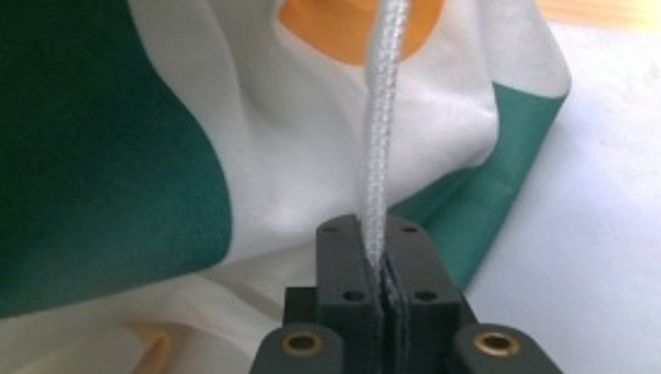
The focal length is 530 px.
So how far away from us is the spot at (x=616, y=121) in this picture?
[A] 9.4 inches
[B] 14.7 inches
A

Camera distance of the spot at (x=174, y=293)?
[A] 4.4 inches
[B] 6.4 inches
B

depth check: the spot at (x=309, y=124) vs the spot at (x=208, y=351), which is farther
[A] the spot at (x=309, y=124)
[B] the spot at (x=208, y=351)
B

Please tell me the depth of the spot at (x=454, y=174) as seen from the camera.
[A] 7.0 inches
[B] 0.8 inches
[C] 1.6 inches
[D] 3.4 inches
A

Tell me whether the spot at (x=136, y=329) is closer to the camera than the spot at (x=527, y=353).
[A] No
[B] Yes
A

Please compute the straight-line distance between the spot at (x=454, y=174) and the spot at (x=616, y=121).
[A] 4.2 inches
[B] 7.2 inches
A

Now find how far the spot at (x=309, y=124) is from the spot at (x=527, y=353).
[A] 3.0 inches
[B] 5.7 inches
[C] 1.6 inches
A

